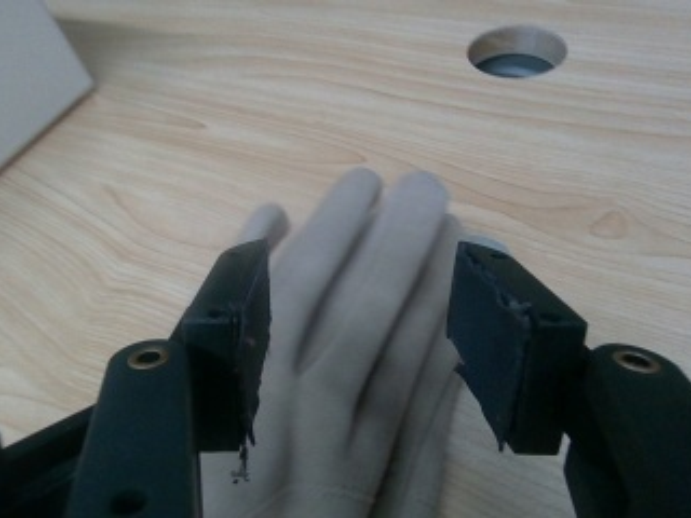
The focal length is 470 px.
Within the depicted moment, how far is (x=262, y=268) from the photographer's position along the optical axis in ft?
0.309

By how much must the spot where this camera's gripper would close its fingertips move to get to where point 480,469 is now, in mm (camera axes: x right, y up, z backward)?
(38, -54, -28)

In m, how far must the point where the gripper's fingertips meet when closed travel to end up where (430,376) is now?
0.051

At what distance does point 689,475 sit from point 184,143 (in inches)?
9.86

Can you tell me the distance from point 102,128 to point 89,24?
15.1cm

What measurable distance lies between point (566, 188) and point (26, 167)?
282 mm

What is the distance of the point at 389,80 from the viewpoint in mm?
258

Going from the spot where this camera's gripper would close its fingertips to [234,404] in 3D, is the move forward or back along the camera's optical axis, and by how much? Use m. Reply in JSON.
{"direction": "back", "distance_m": 0.038}

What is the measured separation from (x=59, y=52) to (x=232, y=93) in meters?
0.109

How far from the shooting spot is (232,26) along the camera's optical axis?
32.0cm

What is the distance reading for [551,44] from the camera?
26.2 centimetres

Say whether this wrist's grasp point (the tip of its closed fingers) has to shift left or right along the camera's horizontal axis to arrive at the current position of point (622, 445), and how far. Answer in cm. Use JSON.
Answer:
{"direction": "right", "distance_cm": 3.2}

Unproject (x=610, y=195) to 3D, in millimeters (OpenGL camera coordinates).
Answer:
(105, 25, -193)

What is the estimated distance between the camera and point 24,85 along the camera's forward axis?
0.256 metres

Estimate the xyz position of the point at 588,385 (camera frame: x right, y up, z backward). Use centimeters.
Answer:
(3.4, -1.8, -6.9)

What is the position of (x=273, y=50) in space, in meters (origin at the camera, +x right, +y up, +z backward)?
(-0.046, 0.132, -0.294)

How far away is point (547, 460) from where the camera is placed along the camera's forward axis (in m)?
0.139

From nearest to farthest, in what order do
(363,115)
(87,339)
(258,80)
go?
1. (87,339)
2. (363,115)
3. (258,80)

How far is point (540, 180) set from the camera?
0.664 feet

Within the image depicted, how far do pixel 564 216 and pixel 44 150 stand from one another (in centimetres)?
28.0

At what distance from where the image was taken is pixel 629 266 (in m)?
0.174

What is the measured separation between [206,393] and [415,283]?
108 millimetres

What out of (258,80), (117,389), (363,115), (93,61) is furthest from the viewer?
(93,61)

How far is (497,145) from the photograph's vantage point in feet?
0.714

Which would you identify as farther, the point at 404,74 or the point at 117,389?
the point at 404,74

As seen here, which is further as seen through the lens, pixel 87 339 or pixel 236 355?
pixel 87 339
